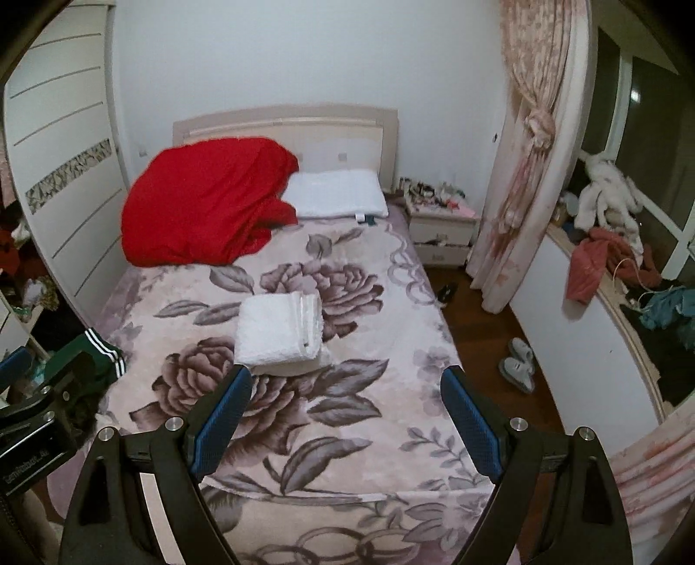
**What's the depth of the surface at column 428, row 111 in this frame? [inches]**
I'd say 52.8 in.

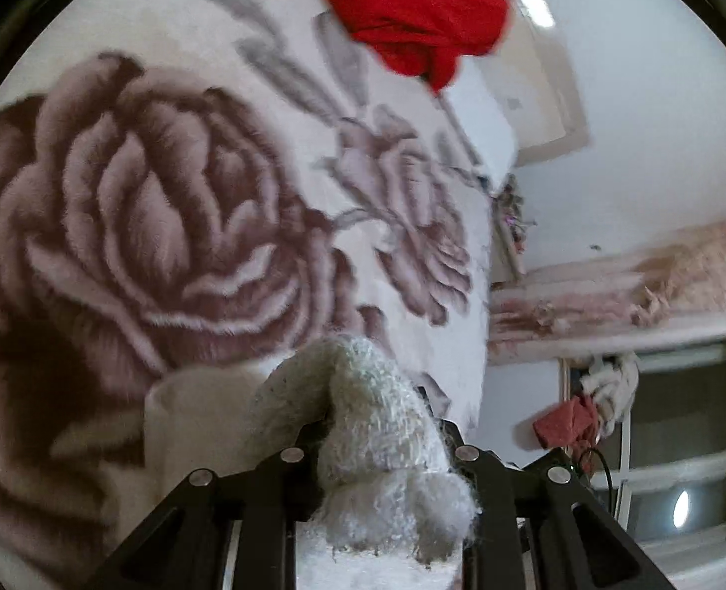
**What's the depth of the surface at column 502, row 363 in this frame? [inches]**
I'd say 55.9 in.

